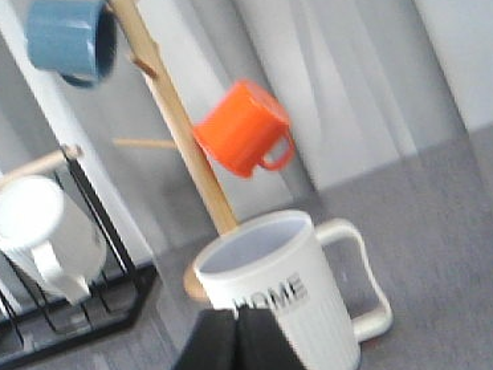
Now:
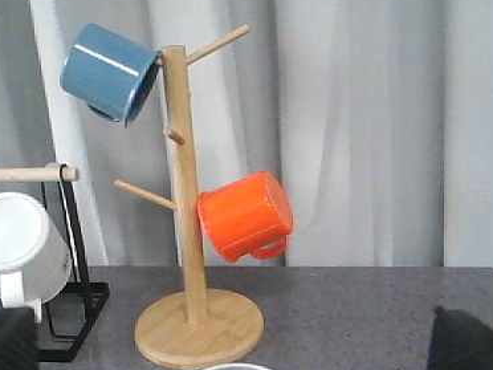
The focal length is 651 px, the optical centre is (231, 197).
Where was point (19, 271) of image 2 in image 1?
[47, 242]
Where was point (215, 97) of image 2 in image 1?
[187, 48]
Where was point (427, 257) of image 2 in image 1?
[451, 133]
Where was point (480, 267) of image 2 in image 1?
out of view
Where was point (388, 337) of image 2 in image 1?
[425, 198]
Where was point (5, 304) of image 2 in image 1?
[46, 277]
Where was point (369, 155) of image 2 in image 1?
[349, 48]
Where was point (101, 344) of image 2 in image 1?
[155, 304]
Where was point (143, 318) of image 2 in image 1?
[188, 271]
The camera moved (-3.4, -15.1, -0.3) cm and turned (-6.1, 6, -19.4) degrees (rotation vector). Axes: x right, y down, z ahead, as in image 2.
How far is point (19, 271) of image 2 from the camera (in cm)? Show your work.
Same point in image 1: (47, 242)
Lens distortion: small
With the camera's turn undone = (47, 242) rotated by (6.1, -6, 19.4) degrees = (-22, 96)
Disparity in y = 96 − 271 = -175 px
Pixels from centre = 96 − 197 = -101 px
Depth = (focal length × move down − pixels from centre × move ahead) ÷ disparity = (651 × (-15.1) − (-101) × (-0.3)) ÷ (-175) = (-9830.1 − 30.3) ÷ (-175) = -9860.4 ÷ (-175) = 56.3 cm
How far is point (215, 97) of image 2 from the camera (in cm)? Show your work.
Same point in image 1: (187, 48)
Lens distortion: small
With the camera's turn undone = (187, 48) rotated by (6.1, -6, 19.4) degrees = (183, -46)
Disparity in y = -46 − 97 = -143 px
Pixels from centre = -46 − 197 = -243 px
Depth = (focal length × move down − pixels from centre × move ahead) ÷ disparity = (651 × (-15.1) − (-243) × (-0.3)) ÷ (-143) = (-9830.1 − 72.9) ÷ (-143) = -9903 ÷ (-143) = 69.3 cm
